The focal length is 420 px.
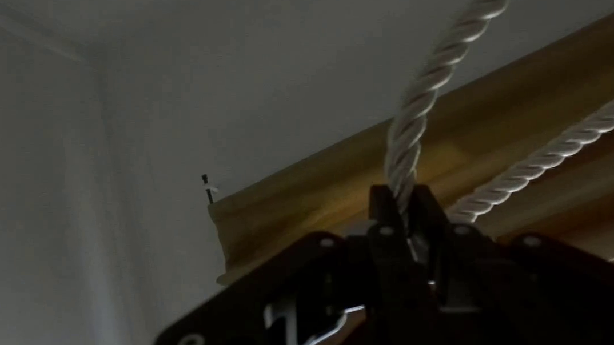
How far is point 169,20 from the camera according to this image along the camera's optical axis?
1286 millimetres

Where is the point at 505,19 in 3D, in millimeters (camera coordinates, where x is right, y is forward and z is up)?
(482, 997, 372)

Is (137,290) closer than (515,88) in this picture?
No

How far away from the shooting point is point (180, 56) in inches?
49.39

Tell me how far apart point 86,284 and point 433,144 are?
2.962 ft

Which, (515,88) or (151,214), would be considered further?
(151,214)

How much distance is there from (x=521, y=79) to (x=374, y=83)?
341 mm

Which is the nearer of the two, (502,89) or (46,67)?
(502,89)

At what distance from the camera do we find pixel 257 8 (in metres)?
1.198

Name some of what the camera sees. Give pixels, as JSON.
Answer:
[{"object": "white rope", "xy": [437, 71]}]

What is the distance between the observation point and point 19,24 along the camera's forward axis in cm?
121.2

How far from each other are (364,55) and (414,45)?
0.129 metres

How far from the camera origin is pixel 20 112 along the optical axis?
1.115 meters

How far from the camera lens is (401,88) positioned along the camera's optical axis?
103.8 centimetres

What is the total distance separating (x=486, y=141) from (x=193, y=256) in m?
0.776

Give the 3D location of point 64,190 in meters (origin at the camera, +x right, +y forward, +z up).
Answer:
(-0.631, 1.119, -0.046)

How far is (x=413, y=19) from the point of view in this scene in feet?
3.480

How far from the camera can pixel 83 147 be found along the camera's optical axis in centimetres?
122.4
